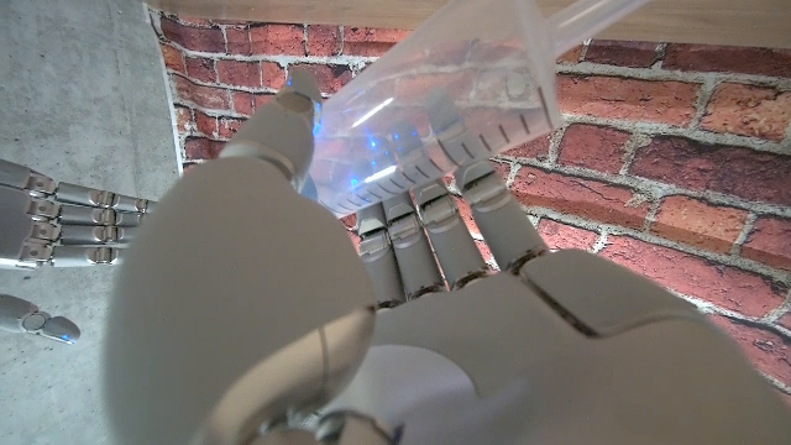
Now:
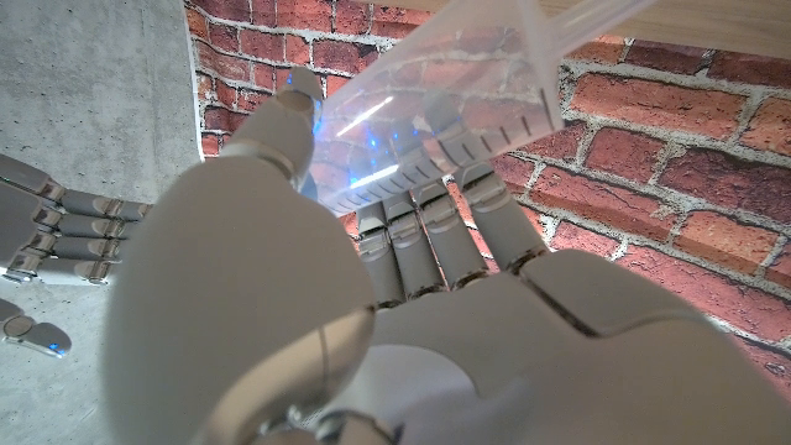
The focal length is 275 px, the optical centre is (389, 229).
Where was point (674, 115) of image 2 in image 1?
[636, 107]
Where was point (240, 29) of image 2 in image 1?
[216, 60]
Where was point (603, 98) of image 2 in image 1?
[568, 96]
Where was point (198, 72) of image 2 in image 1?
[176, 104]
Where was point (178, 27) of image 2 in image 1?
[154, 63]
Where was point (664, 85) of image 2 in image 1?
[623, 80]
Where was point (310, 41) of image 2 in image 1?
[285, 66]
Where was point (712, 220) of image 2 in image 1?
[683, 204]
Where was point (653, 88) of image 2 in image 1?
[613, 83]
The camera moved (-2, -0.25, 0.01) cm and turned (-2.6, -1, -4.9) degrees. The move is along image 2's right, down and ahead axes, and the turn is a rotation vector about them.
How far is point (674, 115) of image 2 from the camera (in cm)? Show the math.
In image 1: (636, 107)
Lens distortion: small, but non-square pixels can throw off triangulation
Depth ≈ 37.6 cm
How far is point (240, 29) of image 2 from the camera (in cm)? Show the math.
In image 1: (216, 60)
Lens distortion: small, but non-square pixels can throw off triangulation
Depth ≈ 76.2 cm
